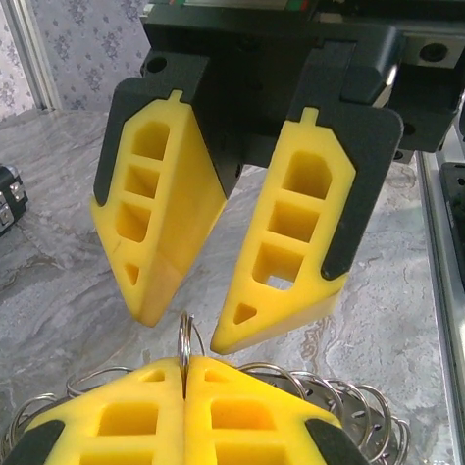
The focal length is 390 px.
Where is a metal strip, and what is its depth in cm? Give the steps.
Position in the image: (35, 53)
Edge pixels: (20, 58), (44, 50)
Size in pixels = √((44 - 20)² + (58 - 50)²) = 25 px
Actual size ≈ 5.3 cm
Depth = focal length × actual size / size in pixels = 390 × 5.3 / 25 = 82.7 cm
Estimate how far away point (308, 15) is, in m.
0.099
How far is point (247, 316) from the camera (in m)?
0.099
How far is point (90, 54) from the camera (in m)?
0.767
